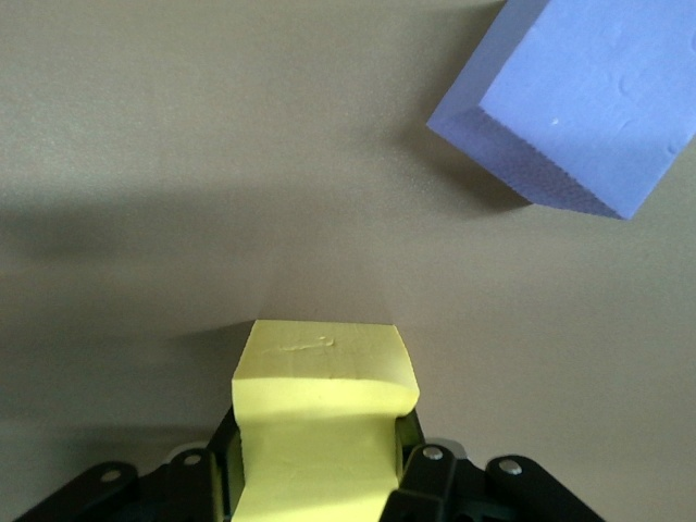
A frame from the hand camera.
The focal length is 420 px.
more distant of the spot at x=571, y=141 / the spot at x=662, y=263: the spot at x=662, y=263
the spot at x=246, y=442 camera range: 13.3 cm
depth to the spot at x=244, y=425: 13.2 cm
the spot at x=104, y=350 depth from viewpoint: 18.4 cm
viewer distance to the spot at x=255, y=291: 18.4 cm
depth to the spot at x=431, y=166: 17.7 cm
